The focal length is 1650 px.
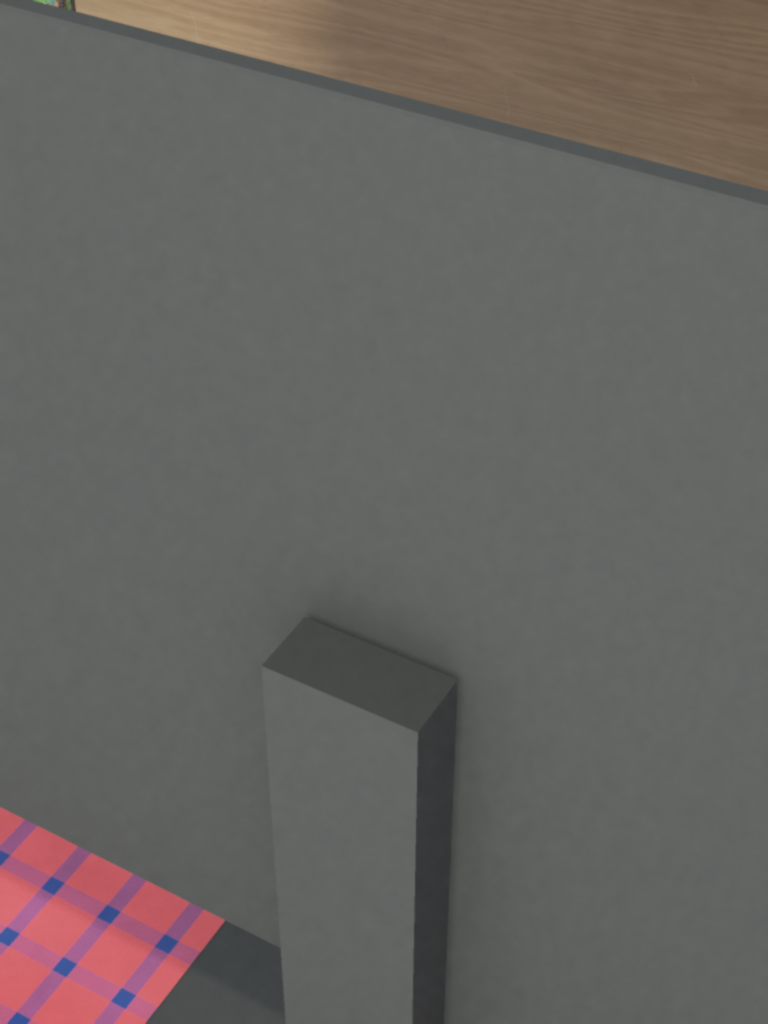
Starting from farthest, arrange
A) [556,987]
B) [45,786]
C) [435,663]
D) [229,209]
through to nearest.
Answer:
[45,786] > [556,987] > [435,663] > [229,209]

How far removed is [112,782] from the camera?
2.131 feet

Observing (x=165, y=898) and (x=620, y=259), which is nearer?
(x=620, y=259)

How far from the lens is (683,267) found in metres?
0.380

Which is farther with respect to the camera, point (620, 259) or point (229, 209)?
point (229, 209)

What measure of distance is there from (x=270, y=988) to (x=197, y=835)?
128 millimetres

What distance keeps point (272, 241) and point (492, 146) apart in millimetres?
78

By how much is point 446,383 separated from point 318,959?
0.825ft

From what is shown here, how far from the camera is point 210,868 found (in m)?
0.649

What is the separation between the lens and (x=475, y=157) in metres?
0.392

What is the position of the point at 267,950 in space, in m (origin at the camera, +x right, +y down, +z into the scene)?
(-0.053, 0.198, 0.747)

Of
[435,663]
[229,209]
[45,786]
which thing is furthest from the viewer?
[45,786]

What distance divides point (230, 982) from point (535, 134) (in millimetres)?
469

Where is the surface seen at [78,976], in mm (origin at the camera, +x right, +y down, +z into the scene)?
(-138, 210, 748)

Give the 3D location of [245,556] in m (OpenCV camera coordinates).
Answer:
(-0.044, 0.014, 0.524)

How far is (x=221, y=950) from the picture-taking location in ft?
2.451

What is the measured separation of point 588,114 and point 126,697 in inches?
25.18

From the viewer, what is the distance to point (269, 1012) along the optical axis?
0.723 meters

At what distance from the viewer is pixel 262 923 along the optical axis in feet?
2.142

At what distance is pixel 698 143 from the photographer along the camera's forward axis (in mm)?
1074

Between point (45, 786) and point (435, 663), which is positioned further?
point (45, 786)

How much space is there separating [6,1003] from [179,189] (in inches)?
17.22

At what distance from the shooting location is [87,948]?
760 mm
